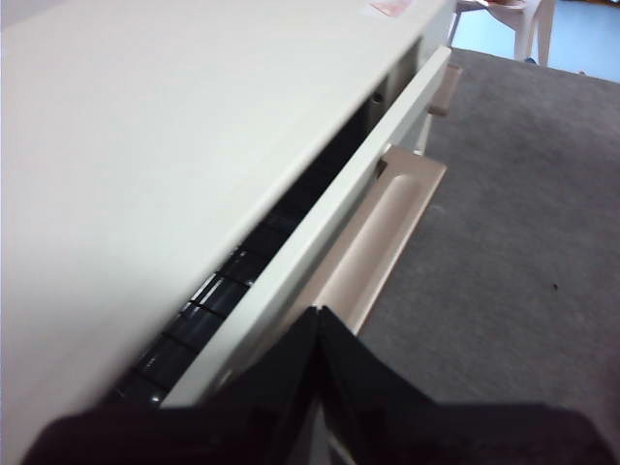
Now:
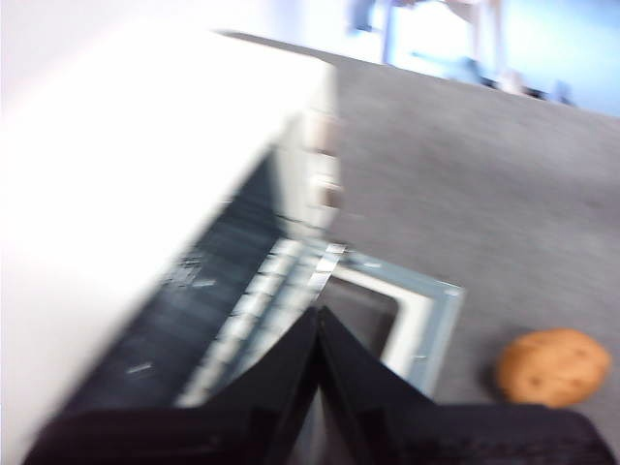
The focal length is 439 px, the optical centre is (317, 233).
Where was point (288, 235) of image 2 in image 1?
hidden
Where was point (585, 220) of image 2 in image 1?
out of view
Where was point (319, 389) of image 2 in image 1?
on the gripper
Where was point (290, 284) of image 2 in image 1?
hidden
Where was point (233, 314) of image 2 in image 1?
hidden
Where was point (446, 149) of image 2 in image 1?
[541, 137]
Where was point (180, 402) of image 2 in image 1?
hidden
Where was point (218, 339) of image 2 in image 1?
hidden
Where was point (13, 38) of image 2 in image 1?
out of view
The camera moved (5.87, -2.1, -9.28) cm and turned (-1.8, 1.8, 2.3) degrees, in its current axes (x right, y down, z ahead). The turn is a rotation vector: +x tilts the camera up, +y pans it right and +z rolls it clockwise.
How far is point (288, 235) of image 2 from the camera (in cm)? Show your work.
Match in image 1: hidden, so can't triangulate
Depth ≈ 45.0 cm
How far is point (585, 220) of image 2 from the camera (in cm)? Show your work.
Match in image 1: out of view, so can't triangulate
Depth ≈ 51.8 cm
